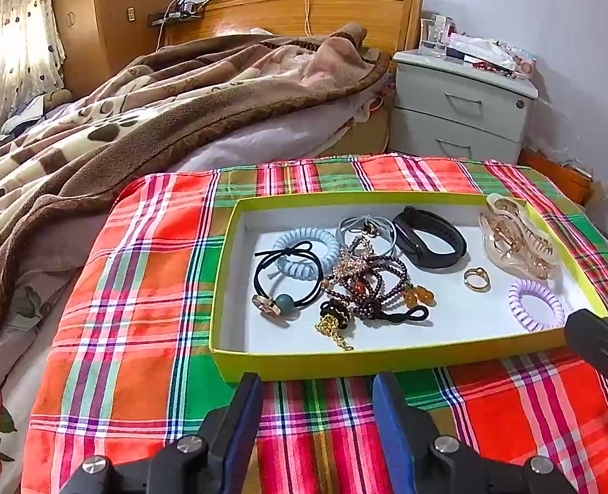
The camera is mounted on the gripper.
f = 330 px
Quick one: depth of pixel x=221, y=430? In centimeters, please. Tell me briefly. Maybe 7.8 centimetres.
what depth is pixel x=470, y=239 at
In centimeters, please. Tell me briefly. Approximately 27.4 centimetres.
Need depth of pixel x=57, y=285 from the camera. In centimeters, please. Tell me briefly. Maybe 36.9 centimetres.
Estimate, in the real 3D scene, the distance from pixel x=572, y=402 to pixel x=57, y=285. In centimeters, please. Tell me briefly. About 57.8 centimetres, straight-line.
Check the photo: how much farther is pixel x=195, y=52 than pixel x=585, y=348? In centimeters, please. Tell me briefly. Depth difference is 105.2 centimetres.
Distance between pixel x=585, y=348 and pixel x=195, y=52 please
In centimeters, please. Tell me briefly. Somewhere around 146.7 centimetres.
Guess how far pixel x=572, y=402 is from the lens. In centimeters, please. Tell me briefly. That's 14.9 centimetres.
